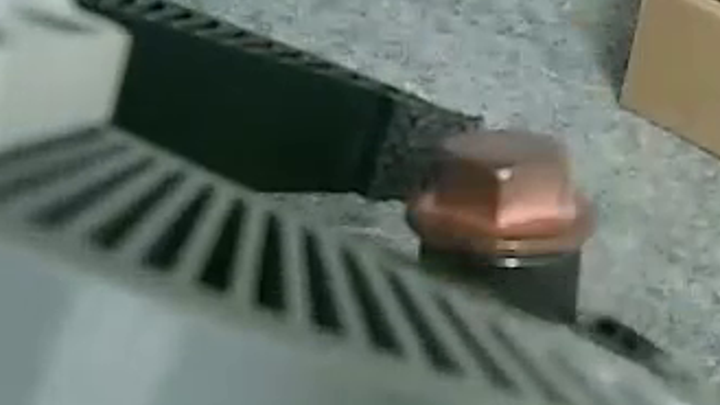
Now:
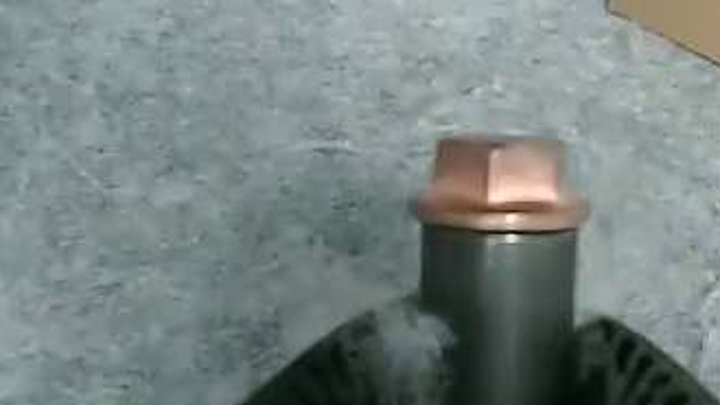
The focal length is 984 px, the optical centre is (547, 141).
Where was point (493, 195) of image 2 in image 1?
moved
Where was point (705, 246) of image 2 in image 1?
[707, 332]
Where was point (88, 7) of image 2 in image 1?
hidden
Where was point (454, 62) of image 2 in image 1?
hidden
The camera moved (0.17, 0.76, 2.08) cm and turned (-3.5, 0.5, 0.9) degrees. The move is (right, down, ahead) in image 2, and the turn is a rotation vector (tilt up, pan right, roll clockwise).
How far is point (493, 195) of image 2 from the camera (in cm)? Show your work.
Same point in image 1: it moved, so can't triangulate
Depth by eye ~ 9.9 cm
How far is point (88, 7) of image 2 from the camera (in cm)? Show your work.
Same point in image 1: hidden, so can't triangulate
Depth by eye ~ 26.0 cm
